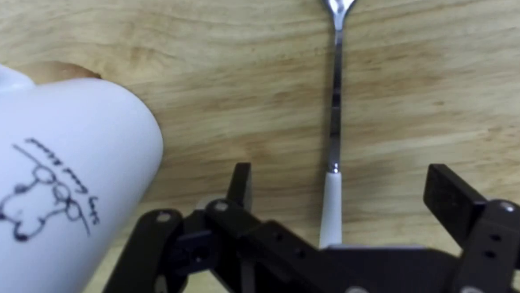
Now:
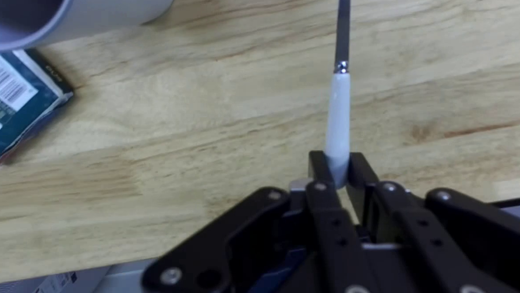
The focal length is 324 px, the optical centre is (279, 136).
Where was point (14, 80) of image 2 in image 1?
out of view
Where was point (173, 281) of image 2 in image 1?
on the gripper
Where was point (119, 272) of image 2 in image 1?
out of view
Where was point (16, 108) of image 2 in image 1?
out of view
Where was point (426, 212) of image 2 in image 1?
on the gripper
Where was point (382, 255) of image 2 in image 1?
on the gripper
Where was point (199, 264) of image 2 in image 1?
on the gripper
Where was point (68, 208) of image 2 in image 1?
out of view
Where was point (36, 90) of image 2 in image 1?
out of view
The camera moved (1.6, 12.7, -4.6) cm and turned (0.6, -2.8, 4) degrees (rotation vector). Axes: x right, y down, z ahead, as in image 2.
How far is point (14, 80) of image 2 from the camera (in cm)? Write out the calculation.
Match in image 1: out of view, so can't triangulate
Depth ≈ 23.2 cm
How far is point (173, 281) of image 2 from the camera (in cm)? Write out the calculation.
Match in image 1: it moves with the camera, so can't triangulate
Depth ≈ 8.1 cm
